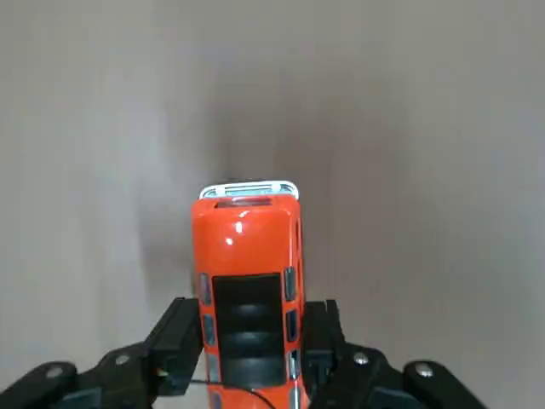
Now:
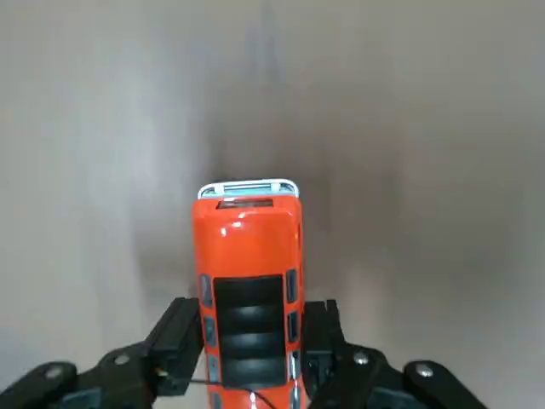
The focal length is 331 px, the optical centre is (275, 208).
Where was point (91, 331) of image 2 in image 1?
out of view
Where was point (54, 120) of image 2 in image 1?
out of view
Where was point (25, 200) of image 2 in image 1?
out of view
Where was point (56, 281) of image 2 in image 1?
out of view
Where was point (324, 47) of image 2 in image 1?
out of view
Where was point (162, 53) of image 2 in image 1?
out of view
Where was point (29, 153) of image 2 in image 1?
out of view
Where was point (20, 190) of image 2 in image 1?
out of view
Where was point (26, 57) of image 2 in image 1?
out of view
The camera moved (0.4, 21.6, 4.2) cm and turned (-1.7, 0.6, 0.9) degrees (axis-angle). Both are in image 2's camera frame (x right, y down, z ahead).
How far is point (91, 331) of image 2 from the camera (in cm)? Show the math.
Same point in image 1: out of view, so can't triangulate
Depth ≈ 17.7 cm
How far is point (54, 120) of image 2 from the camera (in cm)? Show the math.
Same point in image 1: out of view, so can't triangulate
Depth ≈ 15.7 cm
